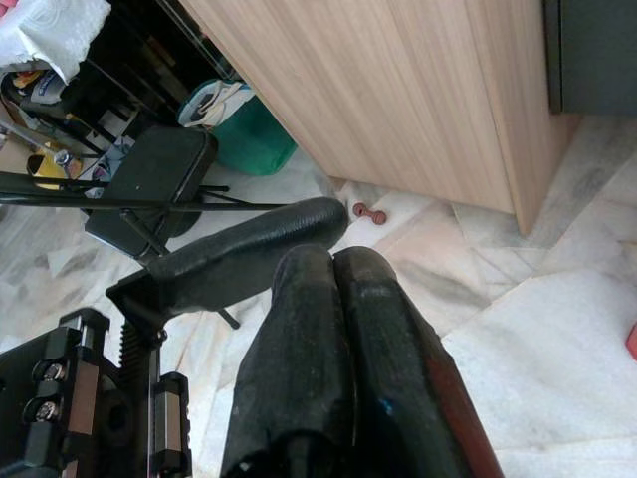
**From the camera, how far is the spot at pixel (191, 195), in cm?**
The depth is 104.1 cm.

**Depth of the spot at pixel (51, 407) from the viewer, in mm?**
Its depth is about 109 mm.

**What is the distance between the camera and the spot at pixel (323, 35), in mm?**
Its depth is about 630 mm.

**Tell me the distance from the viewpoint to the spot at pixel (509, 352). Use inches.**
31.4 in or so.

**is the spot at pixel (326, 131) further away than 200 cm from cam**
No.

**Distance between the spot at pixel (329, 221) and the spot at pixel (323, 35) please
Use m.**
approx 0.588 m

